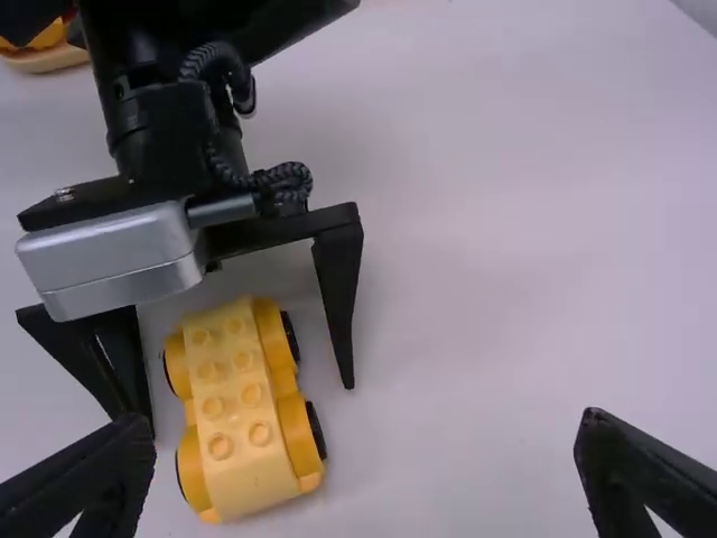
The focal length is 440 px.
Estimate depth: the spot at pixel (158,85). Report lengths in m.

About 0.153 m from the camera.

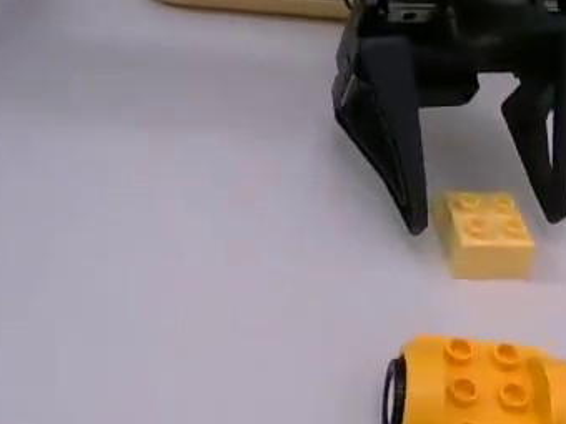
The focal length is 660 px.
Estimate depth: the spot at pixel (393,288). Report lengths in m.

About 0.262 m from the camera.

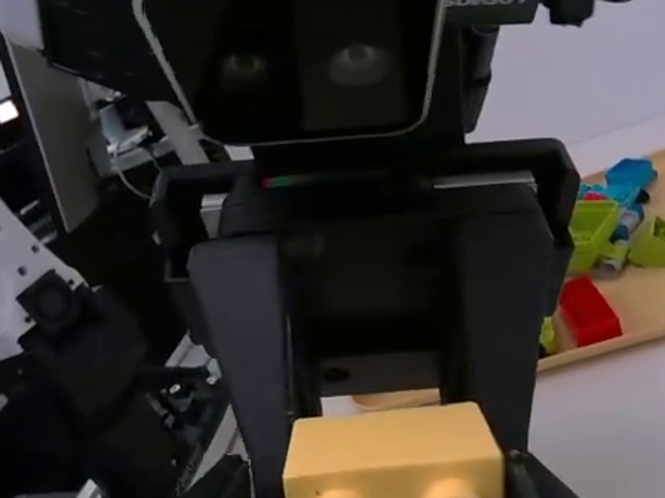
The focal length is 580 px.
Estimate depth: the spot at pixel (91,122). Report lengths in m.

About 0.998 m from the camera.

